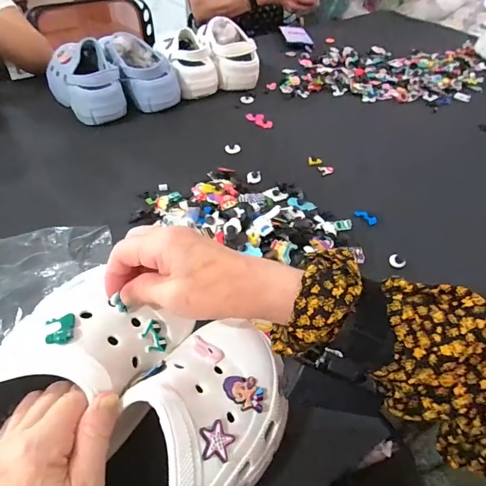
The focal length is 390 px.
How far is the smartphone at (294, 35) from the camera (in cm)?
113.4
